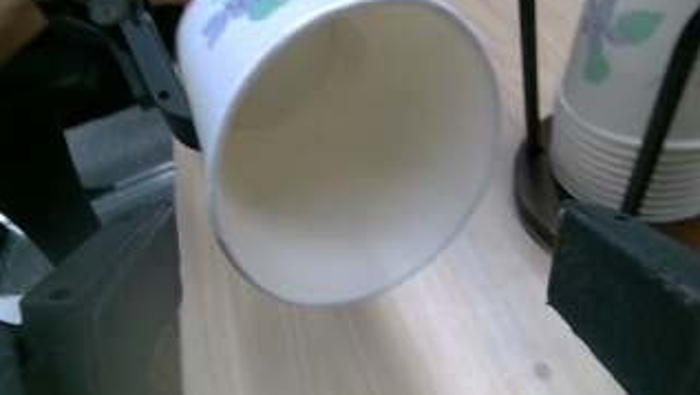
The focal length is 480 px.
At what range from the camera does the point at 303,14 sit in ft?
0.281

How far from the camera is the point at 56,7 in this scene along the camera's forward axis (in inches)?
5.70

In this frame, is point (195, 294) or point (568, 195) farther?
point (195, 294)

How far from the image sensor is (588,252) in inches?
3.44

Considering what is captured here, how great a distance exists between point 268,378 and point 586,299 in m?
0.161

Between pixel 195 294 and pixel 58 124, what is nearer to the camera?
pixel 195 294

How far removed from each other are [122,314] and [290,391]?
6.09 inches

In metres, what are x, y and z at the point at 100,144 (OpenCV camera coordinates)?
(-0.826, -0.176, 1.535)

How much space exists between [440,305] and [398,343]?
0.026 meters

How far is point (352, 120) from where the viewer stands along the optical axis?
156 mm

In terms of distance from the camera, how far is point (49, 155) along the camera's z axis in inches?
15.50

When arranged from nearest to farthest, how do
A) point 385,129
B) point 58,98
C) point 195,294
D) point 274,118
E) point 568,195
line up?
1. point 385,129
2. point 274,118
3. point 568,195
4. point 195,294
5. point 58,98

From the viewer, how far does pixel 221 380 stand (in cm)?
21.8

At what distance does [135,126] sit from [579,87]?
158.9cm

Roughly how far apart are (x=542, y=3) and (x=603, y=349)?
335 millimetres

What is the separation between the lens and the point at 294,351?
219 mm

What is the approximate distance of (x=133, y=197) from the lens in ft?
4.345

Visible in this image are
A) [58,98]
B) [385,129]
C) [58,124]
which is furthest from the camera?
[58,124]

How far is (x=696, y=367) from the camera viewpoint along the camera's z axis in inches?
2.58

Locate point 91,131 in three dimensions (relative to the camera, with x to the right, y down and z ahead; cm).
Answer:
(-89.3, -22.9, 160.2)

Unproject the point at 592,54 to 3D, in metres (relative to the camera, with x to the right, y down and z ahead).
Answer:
(0.087, -0.052, 0.178)

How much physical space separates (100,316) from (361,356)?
0.536 ft

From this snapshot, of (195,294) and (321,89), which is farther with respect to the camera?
(195,294)
